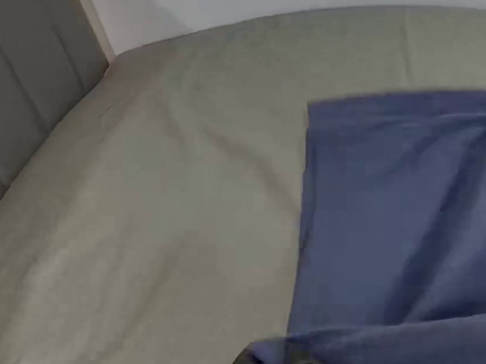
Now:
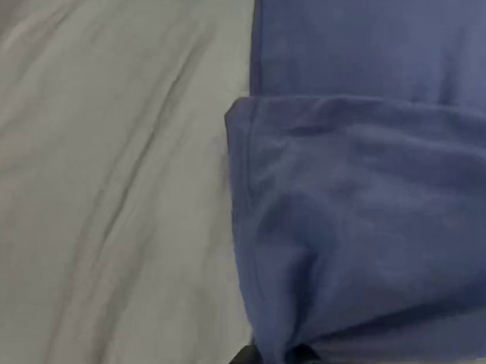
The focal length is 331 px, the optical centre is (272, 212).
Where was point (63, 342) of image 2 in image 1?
out of view
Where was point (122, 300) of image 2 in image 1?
out of view
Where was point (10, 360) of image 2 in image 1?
out of view
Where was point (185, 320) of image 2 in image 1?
out of view
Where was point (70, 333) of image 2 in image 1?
out of view
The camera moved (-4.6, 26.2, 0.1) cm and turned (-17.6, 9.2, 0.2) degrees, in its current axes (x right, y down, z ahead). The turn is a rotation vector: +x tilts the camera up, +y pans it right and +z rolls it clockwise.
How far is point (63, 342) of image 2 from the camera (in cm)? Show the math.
In image 1: out of view, so can't triangulate
Estimated depth ≈ 11.8 cm
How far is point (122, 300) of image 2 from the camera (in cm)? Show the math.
In image 1: out of view, so can't triangulate
Estimated depth ≈ 12.4 cm
